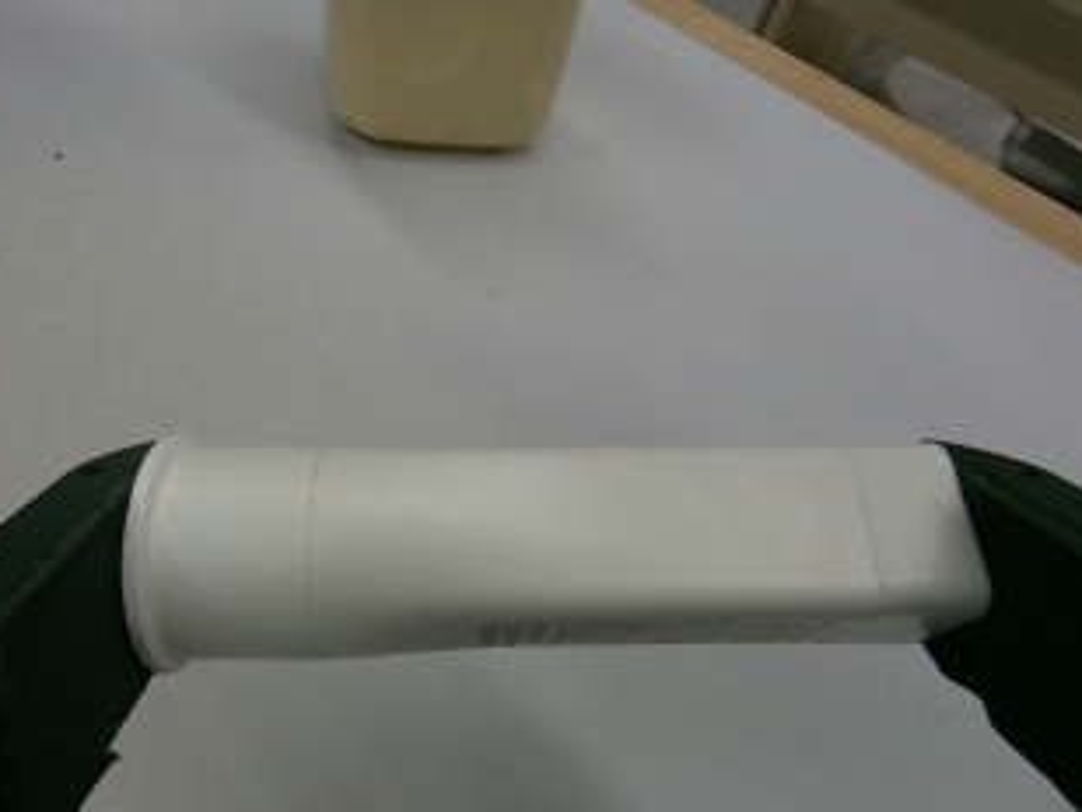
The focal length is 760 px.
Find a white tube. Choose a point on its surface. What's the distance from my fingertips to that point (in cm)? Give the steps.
Where the fingertips would meet: at (531, 463), depth: about 11.2 cm
White tube: at (309, 551), depth: about 6.9 cm
Ahead = object depth - fingertip depth = 6.9 - 11.2 = -4.3 cm
Right of the fingertips: about -2.4 cm
Down from the fingertips: about 0.5 cm
Total distance = sqrt(ahead^2 + right^2 + down^2) = sqrt((-4.3)^2 + (-2.4)^2 + 0.5^2) = 4.9 cm
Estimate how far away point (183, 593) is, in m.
0.069
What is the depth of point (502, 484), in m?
0.074
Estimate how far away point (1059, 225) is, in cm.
36.5
